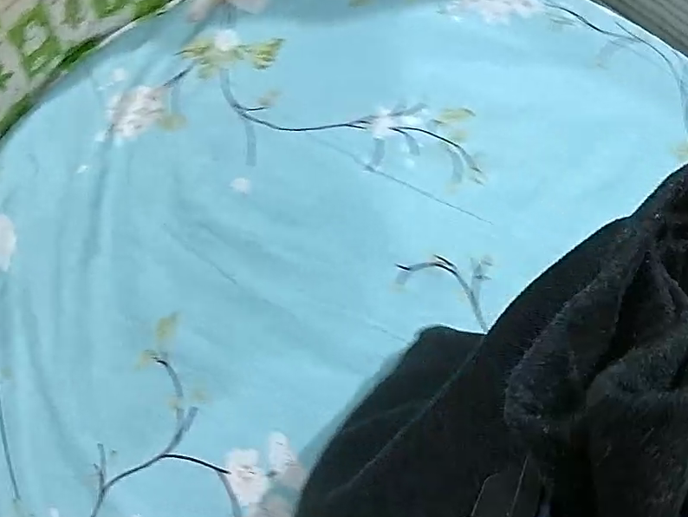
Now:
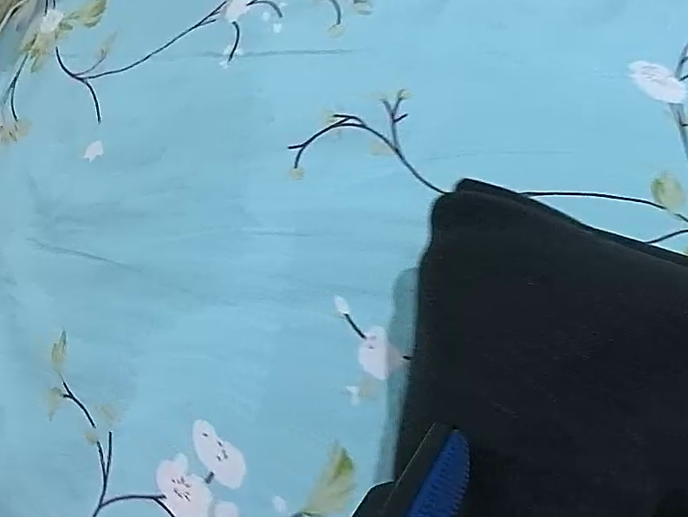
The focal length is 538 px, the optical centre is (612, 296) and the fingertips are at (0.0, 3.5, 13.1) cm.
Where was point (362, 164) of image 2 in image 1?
[448, 302]
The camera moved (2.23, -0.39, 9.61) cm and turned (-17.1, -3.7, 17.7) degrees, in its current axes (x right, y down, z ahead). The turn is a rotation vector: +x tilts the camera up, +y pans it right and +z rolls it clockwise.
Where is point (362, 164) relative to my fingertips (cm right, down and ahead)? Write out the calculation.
In image 1: (448, 302)
Lens distortion: too large to triangulate
Estimated depth ≈ 21.0 cm
Right of the camera ≈ -10.8 cm
Down from the camera ≈ -5.7 cm
From the fingertips = (right, down, depth) − fingertips = (-10.8, -5.7, 21.0) − (0.0, 3.5, 13.1) = (-10.8, -9.2, 7.9) cm
Between the fingers? no
